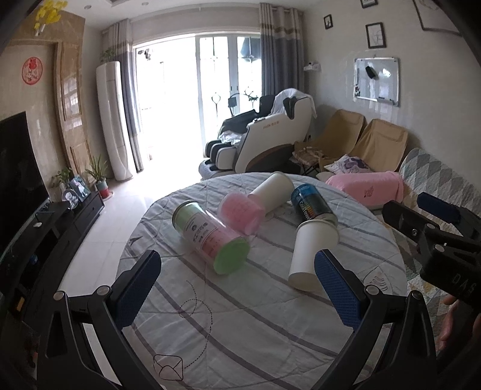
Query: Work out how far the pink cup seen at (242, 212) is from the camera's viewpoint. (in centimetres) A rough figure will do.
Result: 32 cm
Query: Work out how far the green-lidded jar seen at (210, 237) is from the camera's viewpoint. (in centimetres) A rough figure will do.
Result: 25 cm
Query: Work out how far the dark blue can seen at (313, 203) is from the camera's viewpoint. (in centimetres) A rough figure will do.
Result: 32 cm
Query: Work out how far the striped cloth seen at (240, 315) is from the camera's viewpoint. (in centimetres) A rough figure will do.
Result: 20 cm
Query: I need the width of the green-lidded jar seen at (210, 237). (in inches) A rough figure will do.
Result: 2 in
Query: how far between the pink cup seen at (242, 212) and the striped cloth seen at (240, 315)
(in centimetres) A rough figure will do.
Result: 17 cm
